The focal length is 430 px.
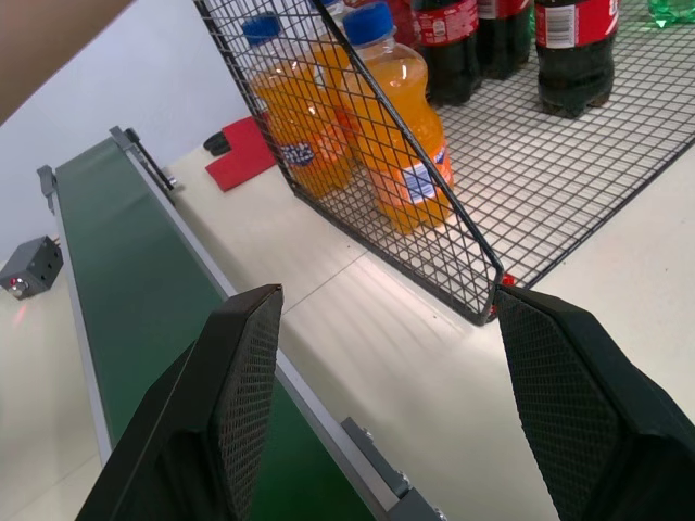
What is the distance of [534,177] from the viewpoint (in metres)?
0.338

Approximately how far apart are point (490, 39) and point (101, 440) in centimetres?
45.8

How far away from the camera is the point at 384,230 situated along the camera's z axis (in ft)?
1.179

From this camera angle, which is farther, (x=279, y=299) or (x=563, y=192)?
(x=563, y=192)

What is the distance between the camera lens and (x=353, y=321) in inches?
12.05

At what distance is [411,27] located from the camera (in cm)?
43.9

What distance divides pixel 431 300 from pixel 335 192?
17.0 centimetres

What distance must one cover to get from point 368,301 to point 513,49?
1.021ft

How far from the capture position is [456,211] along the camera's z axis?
0.203m

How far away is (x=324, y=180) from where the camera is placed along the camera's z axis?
0.407 meters

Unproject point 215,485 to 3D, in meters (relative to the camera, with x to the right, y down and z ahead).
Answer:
(-0.020, 0.033, 0.063)

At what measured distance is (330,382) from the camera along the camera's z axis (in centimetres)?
27.7

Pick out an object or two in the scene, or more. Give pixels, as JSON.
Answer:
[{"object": "conveyor", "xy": [131, 282]}]

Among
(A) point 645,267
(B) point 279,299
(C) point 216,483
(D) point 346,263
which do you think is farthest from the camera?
(D) point 346,263

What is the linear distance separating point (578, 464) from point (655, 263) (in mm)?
241

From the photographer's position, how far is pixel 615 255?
26.9 cm

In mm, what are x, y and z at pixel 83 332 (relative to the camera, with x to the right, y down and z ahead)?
(-175, 47, 279)

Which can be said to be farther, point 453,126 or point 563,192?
point 453,126
